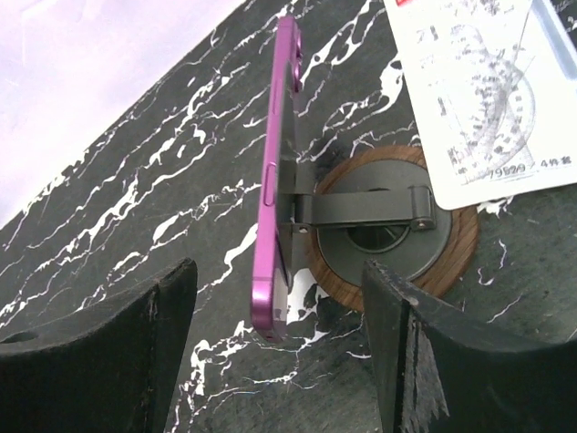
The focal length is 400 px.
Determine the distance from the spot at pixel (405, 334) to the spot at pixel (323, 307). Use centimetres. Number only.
12.7
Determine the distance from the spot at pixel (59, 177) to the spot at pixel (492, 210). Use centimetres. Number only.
38.6
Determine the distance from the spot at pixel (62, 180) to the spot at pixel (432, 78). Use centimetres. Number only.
34.8
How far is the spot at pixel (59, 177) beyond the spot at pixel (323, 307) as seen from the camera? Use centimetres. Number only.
17.9
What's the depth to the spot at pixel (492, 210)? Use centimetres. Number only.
19.0
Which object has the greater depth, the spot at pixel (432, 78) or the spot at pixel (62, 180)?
spot at pixel (62, 180)
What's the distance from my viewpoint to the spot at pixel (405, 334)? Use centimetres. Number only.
9.0
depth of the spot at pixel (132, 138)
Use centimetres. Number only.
35.6
